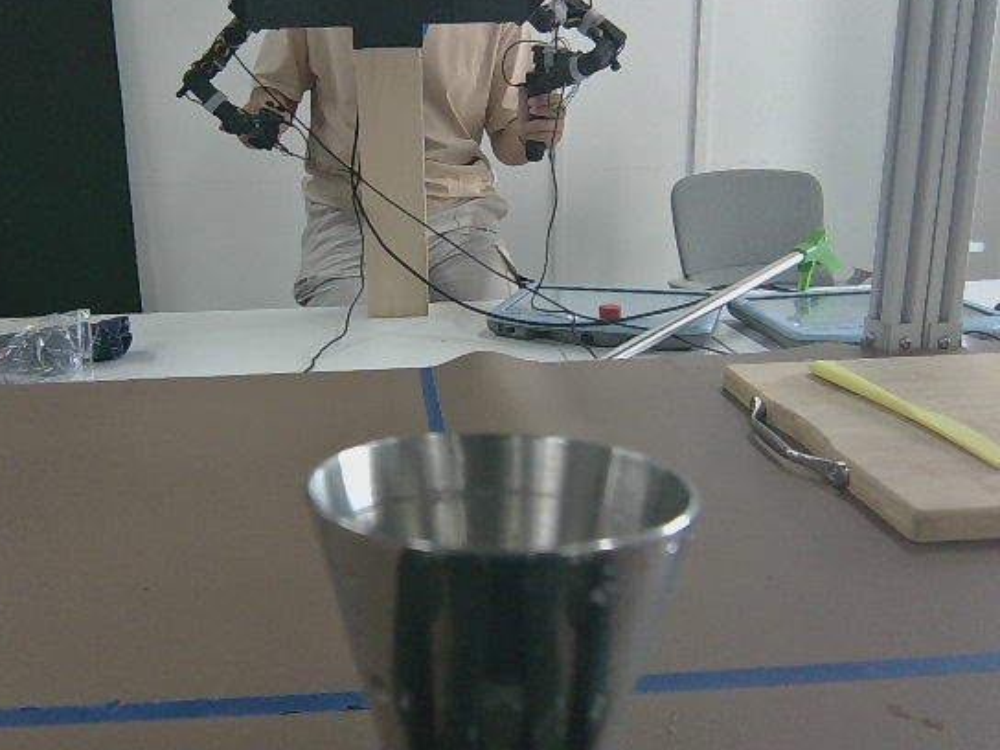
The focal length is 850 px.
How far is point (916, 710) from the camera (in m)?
0.293
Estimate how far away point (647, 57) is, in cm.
254.6
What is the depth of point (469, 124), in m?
1.720
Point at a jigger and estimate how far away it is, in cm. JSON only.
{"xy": [499, 609], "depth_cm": 19.1}
